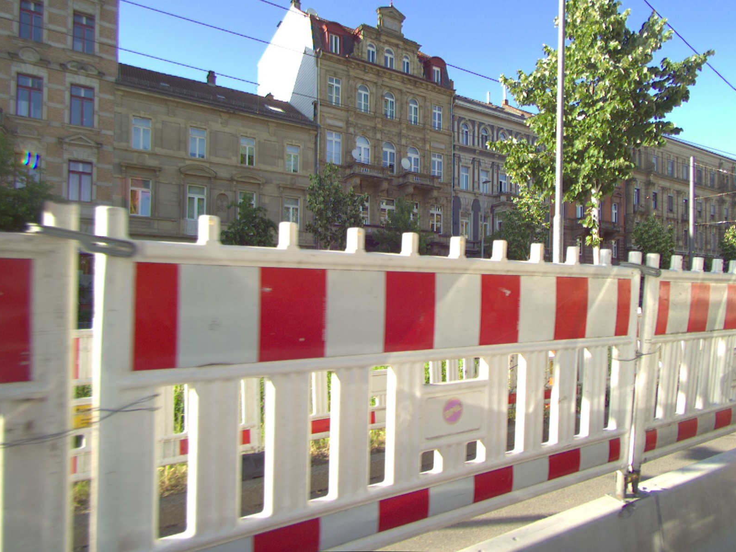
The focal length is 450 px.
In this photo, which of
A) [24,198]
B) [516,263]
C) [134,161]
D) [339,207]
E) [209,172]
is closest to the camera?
[339,207]

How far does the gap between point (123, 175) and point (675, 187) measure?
58466mm

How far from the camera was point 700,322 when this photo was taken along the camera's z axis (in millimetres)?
2433

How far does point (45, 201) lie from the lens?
1925 cm

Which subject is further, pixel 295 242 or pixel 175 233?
pixel 295 242

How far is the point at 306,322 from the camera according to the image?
12937 millimetres

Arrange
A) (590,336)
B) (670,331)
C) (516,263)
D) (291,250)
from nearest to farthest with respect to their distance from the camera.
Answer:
(590,336), (670,331), (291,250), (516,263)

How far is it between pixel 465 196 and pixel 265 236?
2016 centimetres

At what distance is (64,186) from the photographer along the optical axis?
24130mm

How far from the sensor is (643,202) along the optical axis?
5076cm

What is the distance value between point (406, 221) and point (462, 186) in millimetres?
11553

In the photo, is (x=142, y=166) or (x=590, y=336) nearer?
(x=590, y=336)

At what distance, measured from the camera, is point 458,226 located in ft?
142

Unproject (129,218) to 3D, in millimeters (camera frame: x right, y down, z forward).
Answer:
(-13280, -3067, 25504)

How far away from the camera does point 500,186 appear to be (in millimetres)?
40374

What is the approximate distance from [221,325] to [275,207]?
60.5ft

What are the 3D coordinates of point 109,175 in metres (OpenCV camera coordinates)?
(-14.20, -5.33, 25.07)

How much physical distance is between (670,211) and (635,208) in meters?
7.99

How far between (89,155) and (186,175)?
490 cm

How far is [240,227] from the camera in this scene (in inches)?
915

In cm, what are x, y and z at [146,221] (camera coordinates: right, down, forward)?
(-1255, -296, 2594)

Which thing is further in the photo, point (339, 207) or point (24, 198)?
point (24, 198)

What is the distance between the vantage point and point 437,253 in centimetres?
3607
